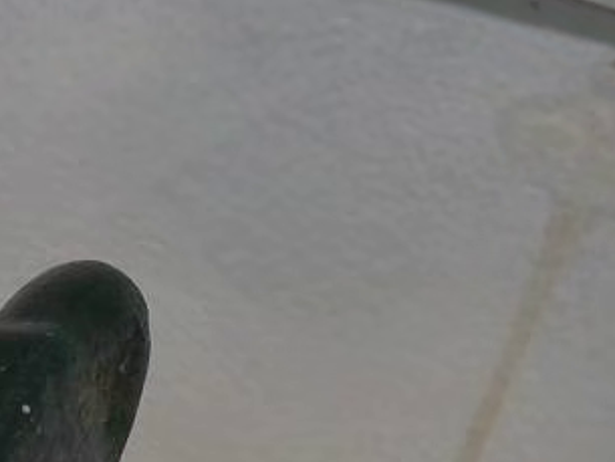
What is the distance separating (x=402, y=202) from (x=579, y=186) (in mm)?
59

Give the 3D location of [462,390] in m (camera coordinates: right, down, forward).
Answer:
(0.058, 0.060, 0.303)

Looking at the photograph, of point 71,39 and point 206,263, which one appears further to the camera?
point 206,263

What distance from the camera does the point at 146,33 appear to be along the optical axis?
243 millimetres

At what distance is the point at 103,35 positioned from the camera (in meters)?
0.244

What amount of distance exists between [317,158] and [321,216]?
0.021 meters

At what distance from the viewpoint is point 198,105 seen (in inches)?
9.98

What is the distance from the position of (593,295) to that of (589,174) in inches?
1.86

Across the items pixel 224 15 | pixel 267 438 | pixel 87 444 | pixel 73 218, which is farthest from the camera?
pixel 267 438

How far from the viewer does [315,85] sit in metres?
0.251

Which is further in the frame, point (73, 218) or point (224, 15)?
point (73, 218)

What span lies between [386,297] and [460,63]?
85 mm

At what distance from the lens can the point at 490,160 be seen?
0.860ft

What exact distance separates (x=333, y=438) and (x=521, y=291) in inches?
3.60

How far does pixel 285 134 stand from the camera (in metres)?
0.258

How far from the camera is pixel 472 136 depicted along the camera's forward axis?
0.259 m

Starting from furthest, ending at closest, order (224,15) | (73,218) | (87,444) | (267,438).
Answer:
(267,438) → (73,218) → (224,15) → (87,444)

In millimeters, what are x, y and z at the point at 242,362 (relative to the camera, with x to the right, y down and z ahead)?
(-23, 47, 296)

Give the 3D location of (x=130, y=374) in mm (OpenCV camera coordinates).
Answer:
(-20, 16, 95)

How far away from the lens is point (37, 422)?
0.067 m

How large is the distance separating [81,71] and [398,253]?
0.116m

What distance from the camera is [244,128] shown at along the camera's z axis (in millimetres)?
257

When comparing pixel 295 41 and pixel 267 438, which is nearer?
pixel 295 41
